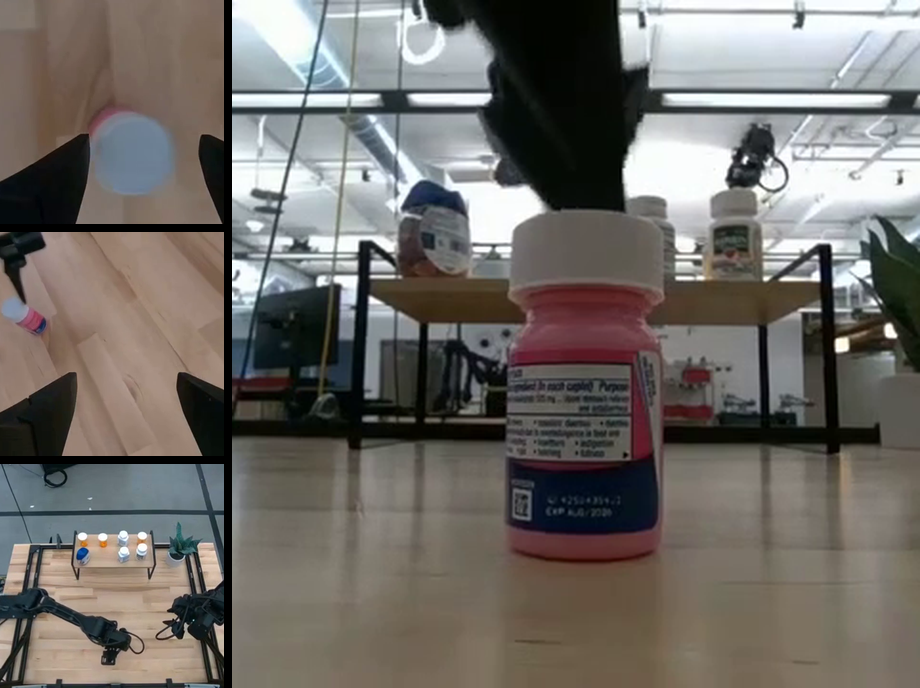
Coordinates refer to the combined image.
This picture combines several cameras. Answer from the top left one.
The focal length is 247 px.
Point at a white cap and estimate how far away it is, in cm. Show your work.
Position in the image: (133, 155)
Edges: (131, 110), (131, 194)
Span in pixels = 194 − 110 = 84 px
Actual span ≈ 4.0 cm
Distance = focal length × actual span ÷ span in pixels = 247 × 4.0 ÷ 84 = 11.8 cm
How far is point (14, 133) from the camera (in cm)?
17.8
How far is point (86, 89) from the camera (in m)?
0.18
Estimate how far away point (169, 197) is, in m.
0.20
